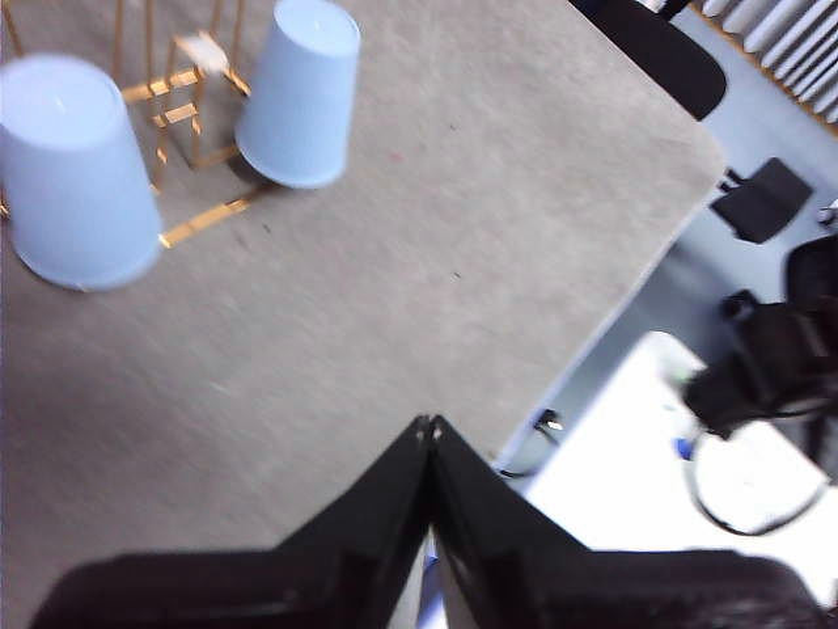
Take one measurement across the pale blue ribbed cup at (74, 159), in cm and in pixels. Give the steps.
Actual span ≈ 13.3 cm
Edge pixels: (58, 55), (95, 289)
Span in pixels = √((95 - 58)² + (289 - 55)²) = 237 px
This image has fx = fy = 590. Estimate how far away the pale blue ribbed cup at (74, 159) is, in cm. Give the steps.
Depth = focal length · actual span / span in pixels = 590 · 13.3 / 237 = 33.1 cm
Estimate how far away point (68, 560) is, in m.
0.323
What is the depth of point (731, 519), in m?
0.506
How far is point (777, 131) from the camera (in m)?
2.508
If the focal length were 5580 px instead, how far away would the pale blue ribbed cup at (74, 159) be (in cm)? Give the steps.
Depth = focal length · actual span / span in pixels = 5580 · 13.3 / 237 = 313.1 cm
